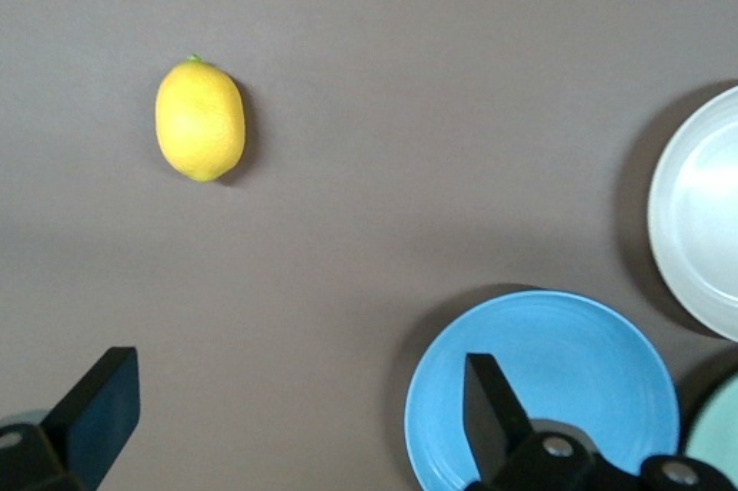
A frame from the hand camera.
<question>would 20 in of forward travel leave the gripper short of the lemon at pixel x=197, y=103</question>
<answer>no</answer>
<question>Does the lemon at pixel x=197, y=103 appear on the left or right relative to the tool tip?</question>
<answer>left</answer>
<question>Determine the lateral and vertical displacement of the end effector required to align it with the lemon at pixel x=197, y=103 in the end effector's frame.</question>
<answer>left 3.3 in, then up 3.5 in</answer>
